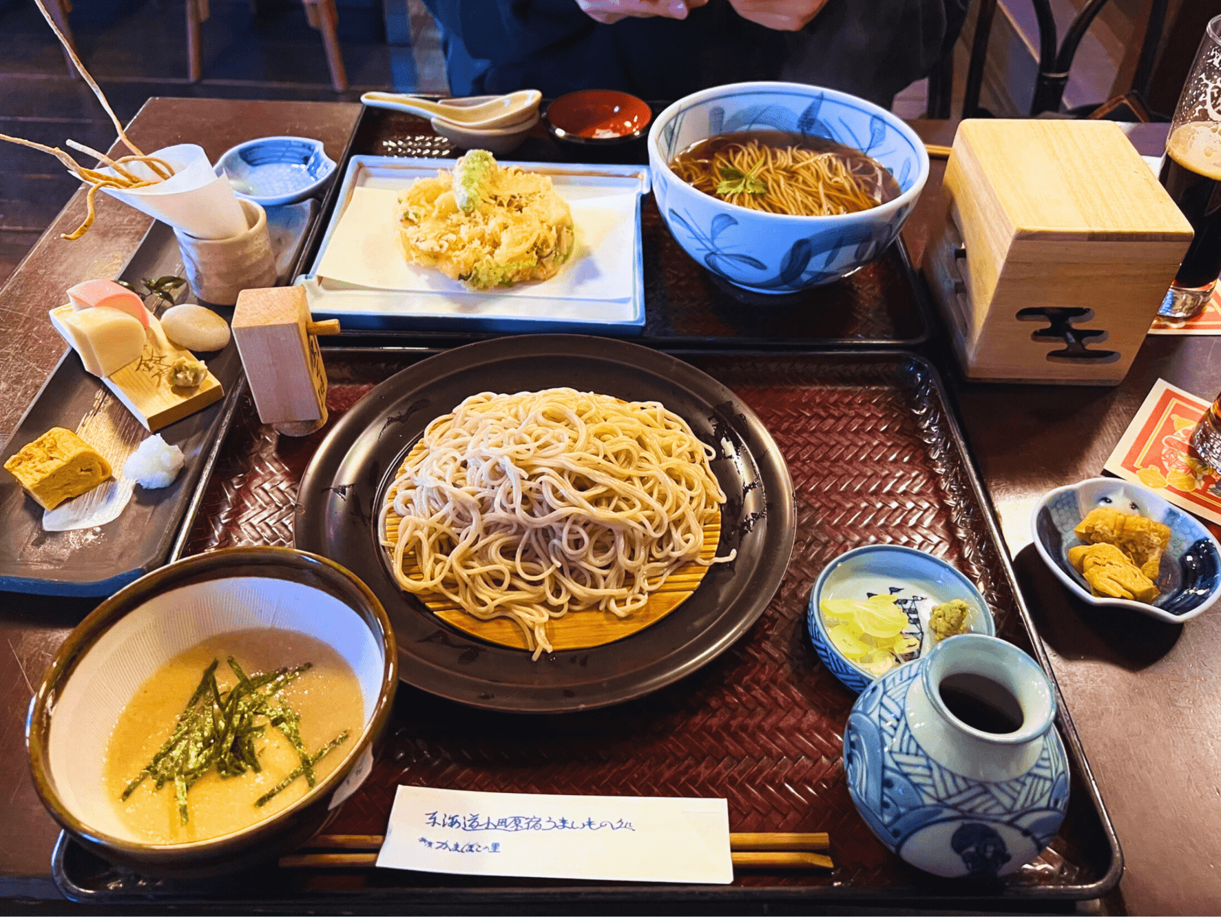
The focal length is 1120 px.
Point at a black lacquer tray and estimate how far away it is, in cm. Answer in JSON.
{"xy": [677, 273], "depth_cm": 78.1}
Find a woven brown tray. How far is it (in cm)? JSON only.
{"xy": [713, 711], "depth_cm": 53.6}
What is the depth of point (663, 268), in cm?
78.6
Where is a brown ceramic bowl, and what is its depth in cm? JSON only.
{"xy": [165, 635], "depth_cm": 48.3}
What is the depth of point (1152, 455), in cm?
66.4
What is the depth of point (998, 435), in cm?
67.5
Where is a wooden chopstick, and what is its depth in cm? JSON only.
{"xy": [739, 860], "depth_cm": 47.8}
